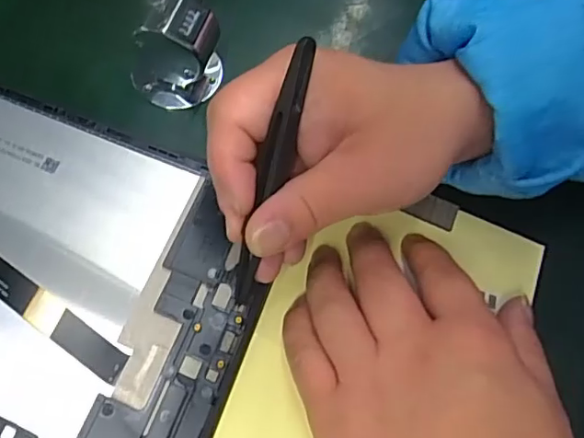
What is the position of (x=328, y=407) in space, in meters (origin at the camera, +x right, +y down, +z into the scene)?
(0.013, 0.076, 0.234)

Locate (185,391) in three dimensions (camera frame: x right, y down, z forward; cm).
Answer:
(-4.5, 7.0, 22.4)

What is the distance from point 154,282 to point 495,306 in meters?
0.17

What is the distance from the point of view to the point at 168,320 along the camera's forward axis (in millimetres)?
233

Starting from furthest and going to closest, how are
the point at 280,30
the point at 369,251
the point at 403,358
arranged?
the point at 280,30
the point at 369,251
the point at 403,358

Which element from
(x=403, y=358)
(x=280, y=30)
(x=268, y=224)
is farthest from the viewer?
(x=280, y=30)

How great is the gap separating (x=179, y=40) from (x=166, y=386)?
0.555ft

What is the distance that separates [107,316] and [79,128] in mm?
102

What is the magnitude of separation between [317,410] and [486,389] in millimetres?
65

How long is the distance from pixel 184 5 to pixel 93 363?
0.603ft

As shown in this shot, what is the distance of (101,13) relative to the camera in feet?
1.45

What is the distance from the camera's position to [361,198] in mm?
217

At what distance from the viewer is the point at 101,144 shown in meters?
0.27

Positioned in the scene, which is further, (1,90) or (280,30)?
(280,30)

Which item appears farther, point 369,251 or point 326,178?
point 369,251

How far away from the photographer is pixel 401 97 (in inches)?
8.69

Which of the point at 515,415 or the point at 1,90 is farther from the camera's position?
the point at 1,90

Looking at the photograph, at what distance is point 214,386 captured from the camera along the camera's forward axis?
22.5 cm

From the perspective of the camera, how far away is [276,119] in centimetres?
20.5

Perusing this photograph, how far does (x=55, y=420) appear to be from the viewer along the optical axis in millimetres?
212

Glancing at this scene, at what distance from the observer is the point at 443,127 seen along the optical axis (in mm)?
225

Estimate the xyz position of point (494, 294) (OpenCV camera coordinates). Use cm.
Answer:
(9.7, 3.6, 29.0)

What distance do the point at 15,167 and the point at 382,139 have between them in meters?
0.17
